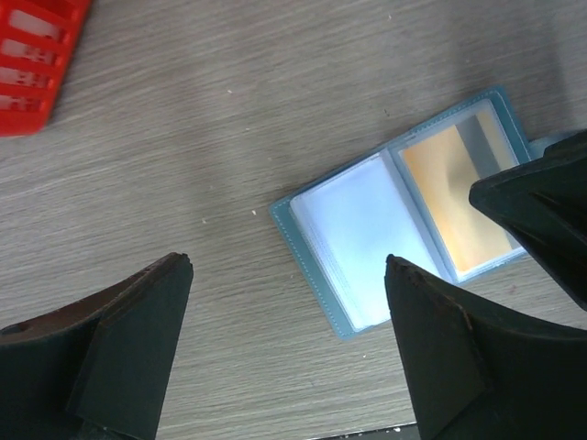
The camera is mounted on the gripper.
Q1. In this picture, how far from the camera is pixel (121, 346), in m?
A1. 0.087 m

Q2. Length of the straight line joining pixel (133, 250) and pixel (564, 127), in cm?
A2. 28.7 cm

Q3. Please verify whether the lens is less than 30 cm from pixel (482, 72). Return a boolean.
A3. true

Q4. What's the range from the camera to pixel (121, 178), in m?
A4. 0.240 m

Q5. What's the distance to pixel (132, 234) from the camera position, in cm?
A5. 24.5 cm

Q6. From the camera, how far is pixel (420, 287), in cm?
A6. 10.8 cm

